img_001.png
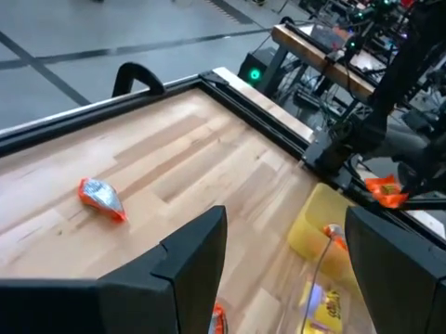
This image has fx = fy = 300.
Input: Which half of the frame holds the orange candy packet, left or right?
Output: left
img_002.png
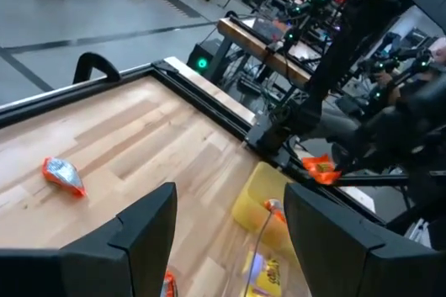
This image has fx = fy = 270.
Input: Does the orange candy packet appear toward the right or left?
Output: left
